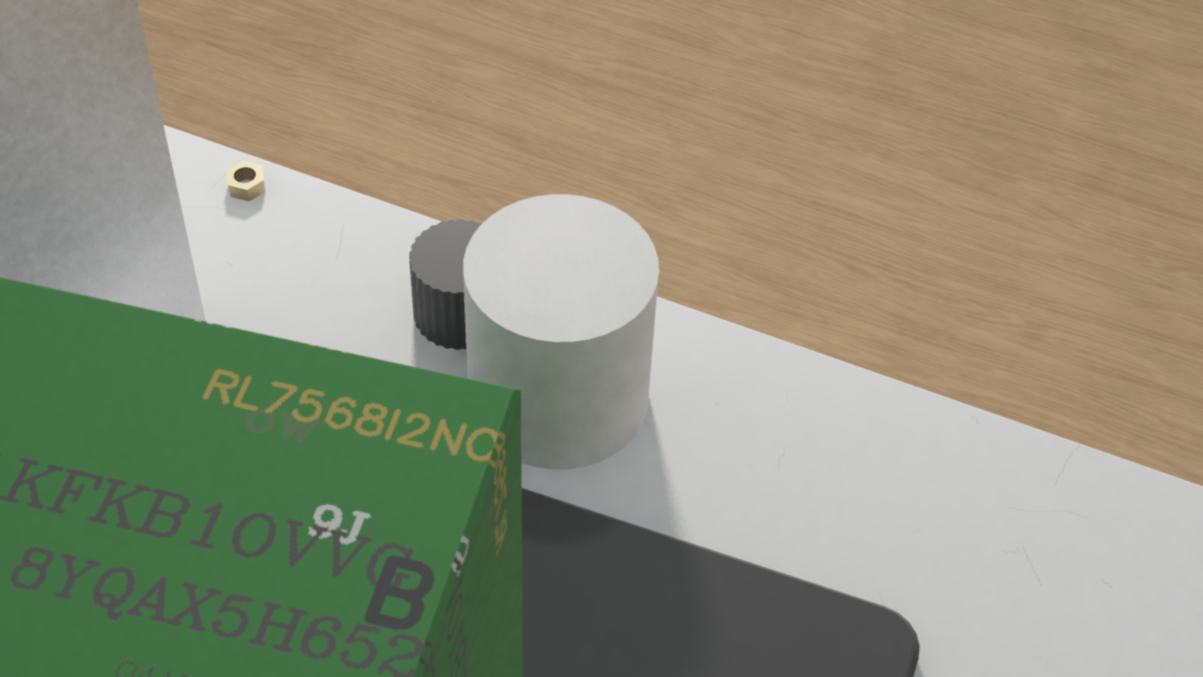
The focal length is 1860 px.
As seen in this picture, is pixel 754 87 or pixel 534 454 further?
pixel 754 87

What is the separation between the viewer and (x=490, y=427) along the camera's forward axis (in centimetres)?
26.1

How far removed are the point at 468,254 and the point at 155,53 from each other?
126.5 cm

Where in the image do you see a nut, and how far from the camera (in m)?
(243, 174), 0.511 m

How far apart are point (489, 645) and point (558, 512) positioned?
0.150m

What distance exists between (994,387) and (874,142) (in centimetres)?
27.0

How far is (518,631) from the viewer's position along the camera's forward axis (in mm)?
315

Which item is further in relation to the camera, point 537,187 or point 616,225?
point 537,187

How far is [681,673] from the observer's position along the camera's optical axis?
41.1 cm

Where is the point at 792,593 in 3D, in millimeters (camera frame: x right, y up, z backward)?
(44, -58, -425)

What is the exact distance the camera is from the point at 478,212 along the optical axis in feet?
4.969

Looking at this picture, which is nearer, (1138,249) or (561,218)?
(561,218)

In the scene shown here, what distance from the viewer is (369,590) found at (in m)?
0.244

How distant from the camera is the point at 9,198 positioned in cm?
38.8

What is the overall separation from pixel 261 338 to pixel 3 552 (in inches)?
1.88

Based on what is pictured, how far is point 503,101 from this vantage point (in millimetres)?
1597

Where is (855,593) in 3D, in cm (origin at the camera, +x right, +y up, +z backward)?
(5.9, -6.0, -43.5)

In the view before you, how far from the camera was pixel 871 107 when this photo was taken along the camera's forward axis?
1.606 meters
